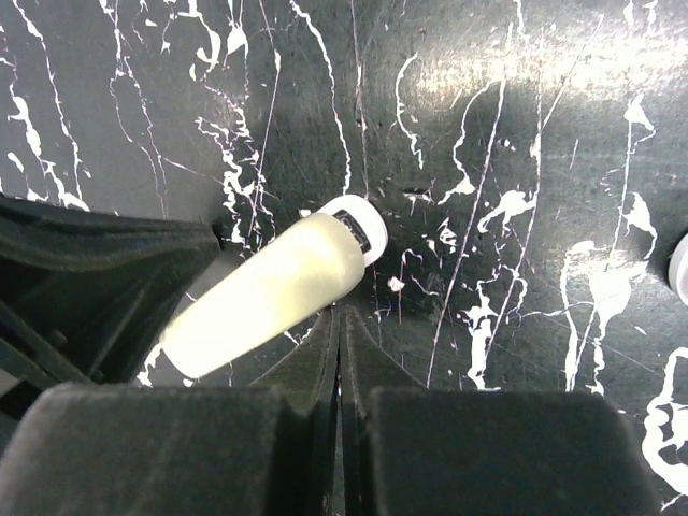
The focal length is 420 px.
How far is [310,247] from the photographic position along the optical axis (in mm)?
132

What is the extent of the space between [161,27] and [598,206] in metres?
0.185

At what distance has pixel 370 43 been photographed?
15.2 centimetres

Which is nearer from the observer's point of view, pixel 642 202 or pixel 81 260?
pixel 81 260

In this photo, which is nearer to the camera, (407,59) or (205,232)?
(407,59)

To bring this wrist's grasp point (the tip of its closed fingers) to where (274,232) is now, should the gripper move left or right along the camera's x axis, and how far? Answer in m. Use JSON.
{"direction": "left", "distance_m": 0.030}

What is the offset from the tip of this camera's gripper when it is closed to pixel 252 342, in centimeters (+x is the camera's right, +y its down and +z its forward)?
(-3.2, 0.9, 0.5)

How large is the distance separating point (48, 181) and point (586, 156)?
0.251 meters

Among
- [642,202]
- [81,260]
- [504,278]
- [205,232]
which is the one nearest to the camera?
[81,260]

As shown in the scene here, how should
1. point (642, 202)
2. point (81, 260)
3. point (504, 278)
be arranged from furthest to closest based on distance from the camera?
point (504, 278)
point (642, 202)
point (81, 260)

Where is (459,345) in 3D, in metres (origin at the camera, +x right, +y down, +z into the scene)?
(0.049, 0.035, 0.179)

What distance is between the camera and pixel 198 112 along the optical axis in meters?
0.181

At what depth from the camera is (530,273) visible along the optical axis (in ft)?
0.528

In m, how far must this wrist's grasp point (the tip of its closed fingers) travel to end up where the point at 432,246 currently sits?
0.049

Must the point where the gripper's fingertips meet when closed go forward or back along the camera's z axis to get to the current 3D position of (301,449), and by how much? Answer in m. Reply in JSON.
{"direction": "back", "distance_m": 0.102}

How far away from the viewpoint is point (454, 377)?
7.28 inches

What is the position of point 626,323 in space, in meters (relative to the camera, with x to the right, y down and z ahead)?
(0.105, 0.023, 0.156)

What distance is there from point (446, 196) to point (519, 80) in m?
0.046

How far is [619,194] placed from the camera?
144 millimetres

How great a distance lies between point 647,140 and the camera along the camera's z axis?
136 millimetres

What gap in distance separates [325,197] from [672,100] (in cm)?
12.2

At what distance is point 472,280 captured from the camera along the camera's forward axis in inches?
6.64

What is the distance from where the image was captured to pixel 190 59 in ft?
0.574

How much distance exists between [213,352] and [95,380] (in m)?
0.041

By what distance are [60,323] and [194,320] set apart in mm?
42

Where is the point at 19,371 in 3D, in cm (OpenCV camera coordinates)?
(-8.5, 2.9, 11.0)

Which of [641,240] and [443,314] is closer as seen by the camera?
[641,240]
